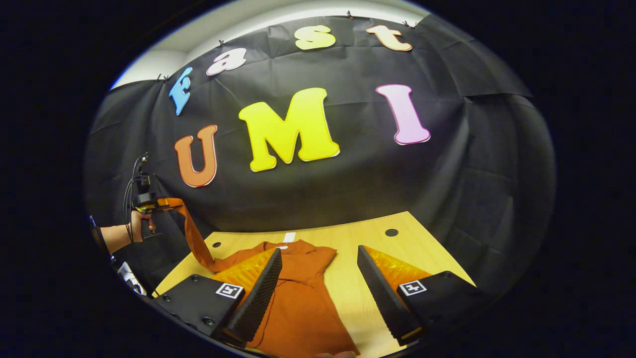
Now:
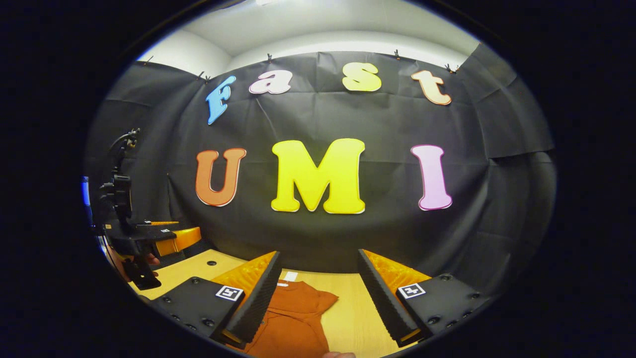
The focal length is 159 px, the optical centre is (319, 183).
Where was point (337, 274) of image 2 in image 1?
[333, 226]
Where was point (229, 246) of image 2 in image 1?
[226, 221]
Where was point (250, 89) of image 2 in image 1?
[208, 73]
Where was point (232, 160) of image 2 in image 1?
[206, 138]
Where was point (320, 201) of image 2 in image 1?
[294, 151]
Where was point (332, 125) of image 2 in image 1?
[291, 81]
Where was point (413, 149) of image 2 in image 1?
[378, 89]
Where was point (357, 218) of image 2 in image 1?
[335, 160]
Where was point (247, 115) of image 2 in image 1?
[210, 95]
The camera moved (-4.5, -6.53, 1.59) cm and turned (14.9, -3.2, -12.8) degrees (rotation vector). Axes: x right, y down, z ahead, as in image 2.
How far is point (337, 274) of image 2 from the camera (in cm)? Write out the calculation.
Same point in image 1: (333, 226)
Lens distortion: too large to triangulate
Depth by eye ≈ 61.2 cm
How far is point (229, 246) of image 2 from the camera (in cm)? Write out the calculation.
Same point in image 1: (226, 221)
Lens distortion: too large to triangulate
Depth by eye ≈ 65.0 cm
